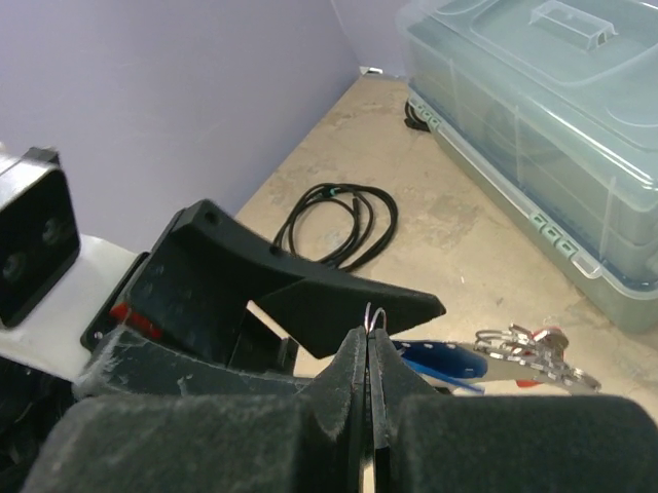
**Compare the depth of the surface at column 207, row 85 and the surface at column 415, row 89; which is closer to the camera?**
That's the surface at column 415, row 89.

**Can you tell how far the surface at column 591, row 361 is from the camera?**
It's about 405 millimetres away.

**depth from camera for the surface at column 243, row 113**
Approximately 773 millimetres.

**please estimate depth for the surface at column 447, row 295**
It's about 517 millimetres away.

**depth of the surface at column 294, row 68 relative to the surface at column 594, row 32, how much more**
The gap is 460 millimetres.

